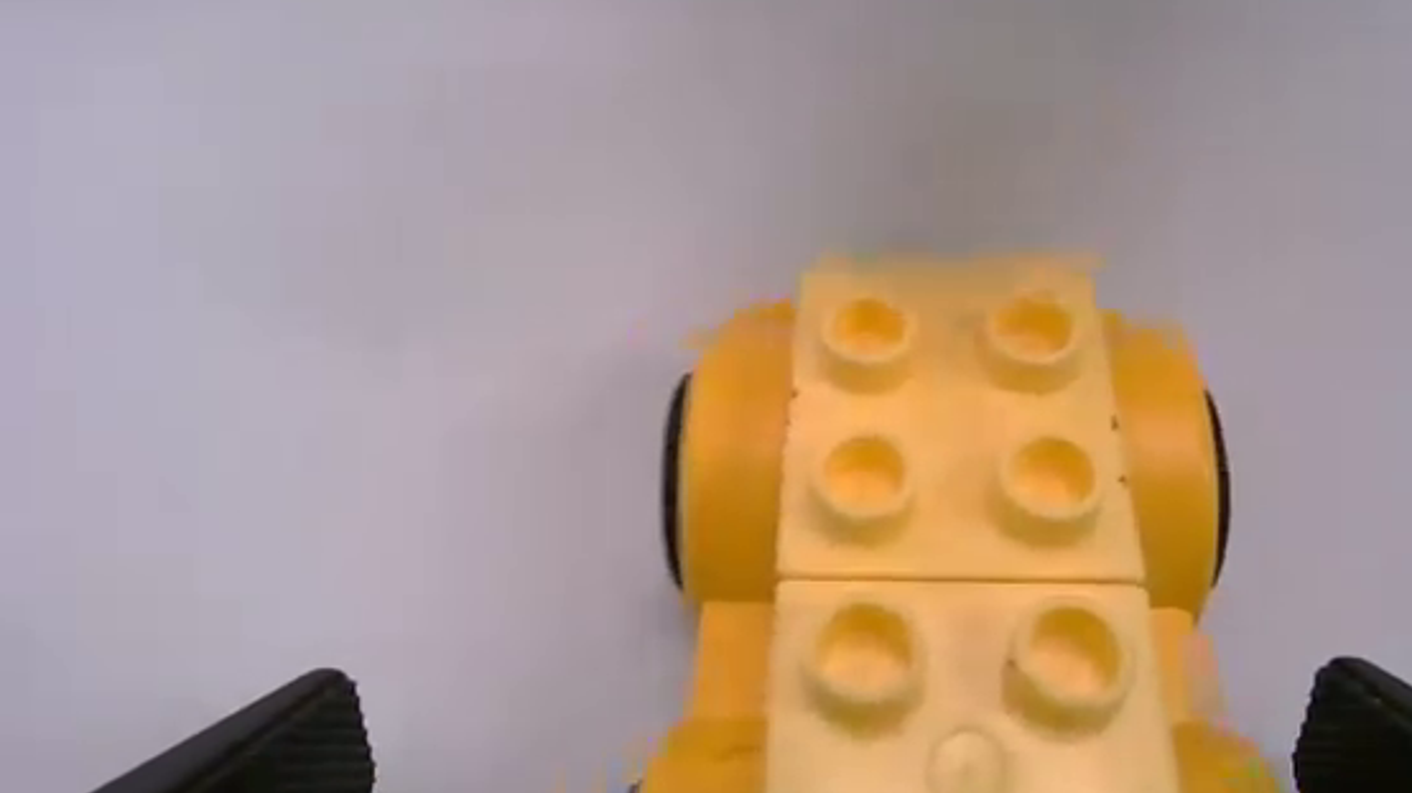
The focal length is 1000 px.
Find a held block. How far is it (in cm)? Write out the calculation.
Location: (969, 768)
Endpoints: (768, 771), (1173, 771)
Apparent span = 1173 - 768 = 405 px
Physical span: about 3.1 cm
Depth = focal length * physical span / apparent span = 1000 * 3.1 / 405 = 7.7 cm
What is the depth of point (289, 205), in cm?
17.4
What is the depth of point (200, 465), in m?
0.141
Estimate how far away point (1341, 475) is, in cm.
13.5
